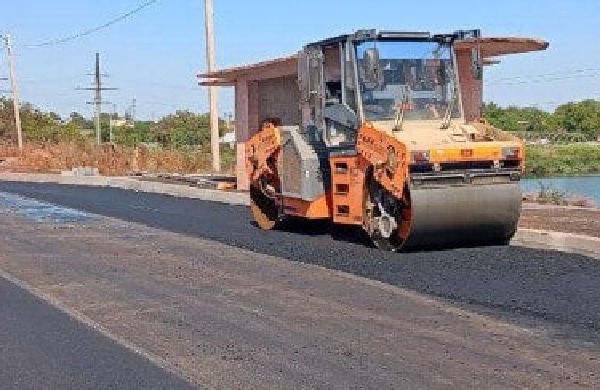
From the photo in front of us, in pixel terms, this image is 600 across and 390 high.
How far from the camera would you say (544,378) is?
240 inches

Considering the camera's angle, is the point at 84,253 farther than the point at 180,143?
No

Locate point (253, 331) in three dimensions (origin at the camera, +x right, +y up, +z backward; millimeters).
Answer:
(-360, -1062, -7706)

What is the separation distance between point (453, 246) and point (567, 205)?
322 inches

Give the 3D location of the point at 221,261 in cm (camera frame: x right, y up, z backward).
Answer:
(-92, -78, -1176)

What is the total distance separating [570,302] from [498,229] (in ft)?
11.4

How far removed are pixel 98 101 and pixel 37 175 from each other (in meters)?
34.2

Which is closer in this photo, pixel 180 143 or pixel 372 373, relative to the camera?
pixel 372 373

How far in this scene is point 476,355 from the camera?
673cm

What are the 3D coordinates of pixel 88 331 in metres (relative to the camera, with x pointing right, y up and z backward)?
(-1.63, -1.06, -7.73)

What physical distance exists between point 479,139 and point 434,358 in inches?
235

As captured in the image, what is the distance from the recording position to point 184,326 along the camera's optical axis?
26.0 ft

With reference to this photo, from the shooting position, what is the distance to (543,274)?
33.3 ft

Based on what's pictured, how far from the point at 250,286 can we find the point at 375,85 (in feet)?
13.2

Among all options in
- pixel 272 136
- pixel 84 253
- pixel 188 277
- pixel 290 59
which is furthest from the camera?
pixel 290 59

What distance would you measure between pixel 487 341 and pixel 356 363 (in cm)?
114

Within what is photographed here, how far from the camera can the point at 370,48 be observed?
12.6 meters

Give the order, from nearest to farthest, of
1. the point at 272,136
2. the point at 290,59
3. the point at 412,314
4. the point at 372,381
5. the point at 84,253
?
the point at 372,381, the point at 412,314, the point at 84,253, the point at 272,136, the point at 290,59

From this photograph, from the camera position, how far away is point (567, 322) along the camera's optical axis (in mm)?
7802

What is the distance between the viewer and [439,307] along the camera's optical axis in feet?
28.0

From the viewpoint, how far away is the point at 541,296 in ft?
29.3

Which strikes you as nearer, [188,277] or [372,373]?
[372,373]

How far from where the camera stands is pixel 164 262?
38.3 ft
